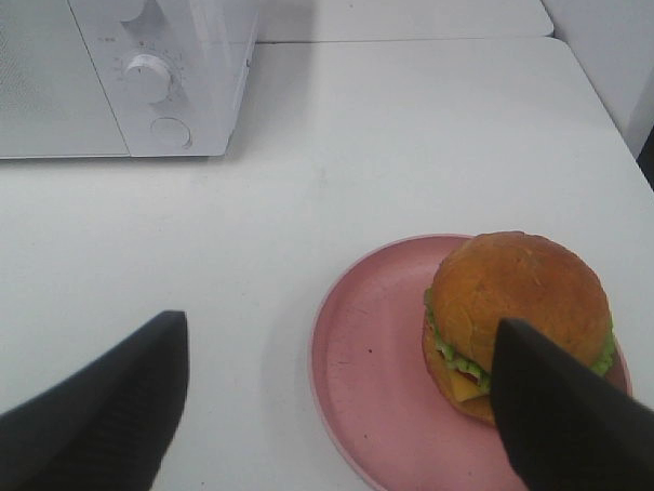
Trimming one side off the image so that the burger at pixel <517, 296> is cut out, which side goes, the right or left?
Right.

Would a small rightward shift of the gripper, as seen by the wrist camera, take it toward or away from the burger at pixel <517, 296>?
Toward.

